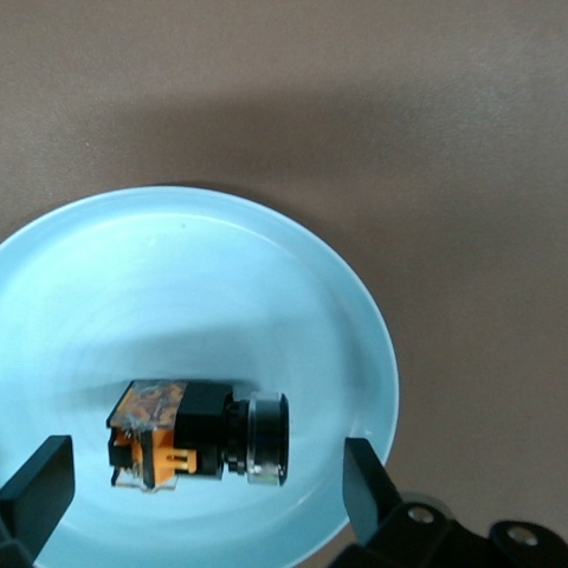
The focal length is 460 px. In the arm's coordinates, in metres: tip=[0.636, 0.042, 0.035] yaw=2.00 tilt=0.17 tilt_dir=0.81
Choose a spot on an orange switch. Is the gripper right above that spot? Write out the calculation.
Orange switch: pixel (199, 432)
Where the gripper would land: (208, 460)
Offset right in the image ≈ -0.003 m
Offset up in the image ≈ 0.010 m
Image right, in the arm's axes = (cos(yaw), sin(yaw)) = (cos(2.00), sin(2.00)) = (-0.416, 0.909)
Image up, in the arm's axes = (-sin(yaw), cos(yaw)) = (-0.909, -0.416)
Move = offset right · image right + offset up · image up = -0.003 · (-0.416, 0.909) + 0.010 · (-0.909, -0.416) = (-0.008, -0.007) m
Goal = tip + move = (0.636, 0.042) + (-0.008, -0.007) = (0.628, 0.035) m
Length of the move = √((-0.008)² + (-0.007)²) = 0.011 m
Lined up (within 0.02 m)? 0.011 < 0.02, so yes
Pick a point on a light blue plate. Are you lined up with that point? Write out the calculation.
Light blue plate: pixel (150, 284)
Where the gripper would land: (208, 460)
Offset right in the image ≈ -0.020 m
Offset up in the image ≈ 0.059 m
Image right, in the arm's axes = (cos(yaw), sin(yaw)) = (cos(2.00), sin(2.00)) = (-0.416, 0.909)
Image up, in the arm's axes = (-sin(yaw), cos(yaw)) = (-0.909, -0.416)
Move = offset right · image right + offset up · image up = -0.020 · (-0.416, 0.909) + 0.059 · (-0.909, -0.416) = (-0.045, -0.043) m
Goal = tip + move = (0.636, 0.042) + (-0.045, -0.043) = (0.591, -0.001) m
Length of the move = √((-0.045)² + (-0.043)²) = 0.062 m
Lined up (within 0.02 m)? 0.062 ≥ 0.02, so no
